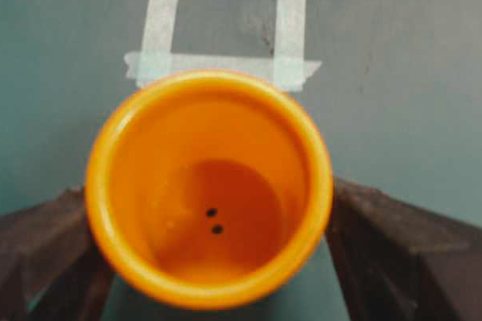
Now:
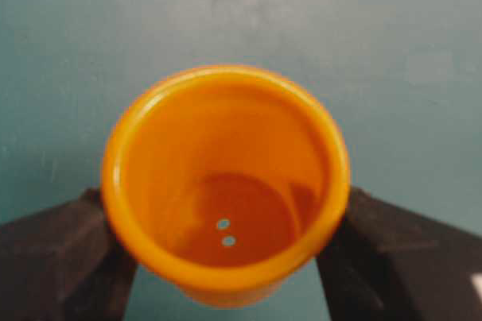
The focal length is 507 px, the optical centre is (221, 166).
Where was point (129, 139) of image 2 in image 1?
moved
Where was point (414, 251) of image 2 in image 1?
on the gripper
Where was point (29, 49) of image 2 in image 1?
out of view
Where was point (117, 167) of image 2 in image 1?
moved
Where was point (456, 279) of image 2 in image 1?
on the gripper
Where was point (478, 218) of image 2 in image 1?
out of view
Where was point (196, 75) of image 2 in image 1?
moved
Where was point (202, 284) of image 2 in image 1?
moved
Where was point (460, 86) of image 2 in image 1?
out of view
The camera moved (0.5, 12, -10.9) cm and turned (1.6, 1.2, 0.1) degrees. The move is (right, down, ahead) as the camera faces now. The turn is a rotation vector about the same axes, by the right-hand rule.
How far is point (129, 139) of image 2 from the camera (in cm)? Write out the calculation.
Match in image 1: it moved, so can't triangulate
Estimated depth ≈ 12.0 cm
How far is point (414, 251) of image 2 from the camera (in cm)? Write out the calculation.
Match in image 1: it moves with the camera, so can't triangulate
Estimated depth ≈ 8.3 cm
